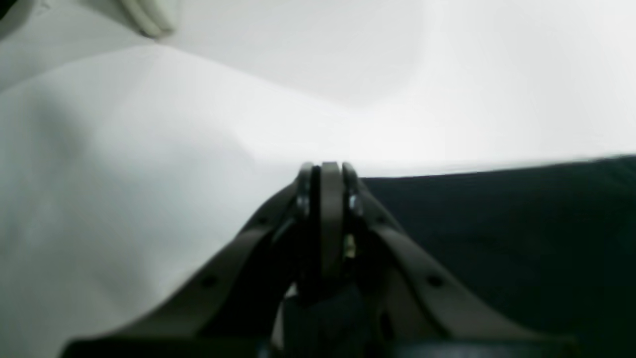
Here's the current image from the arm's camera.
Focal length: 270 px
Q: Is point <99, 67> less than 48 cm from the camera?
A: Yes.
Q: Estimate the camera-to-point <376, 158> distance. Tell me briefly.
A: Close to 17.9 cm.
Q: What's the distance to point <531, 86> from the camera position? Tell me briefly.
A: Close to 18.3 cm.
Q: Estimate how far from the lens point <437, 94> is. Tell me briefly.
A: Estimated at 18.6 cm.
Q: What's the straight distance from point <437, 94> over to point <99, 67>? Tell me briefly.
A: Estimated: 25.2 cm.
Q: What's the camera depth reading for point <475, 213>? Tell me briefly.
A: Point <475, 213> sits about 16.8 cm away.
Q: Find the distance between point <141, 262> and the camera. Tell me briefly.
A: About 17.2 cm.
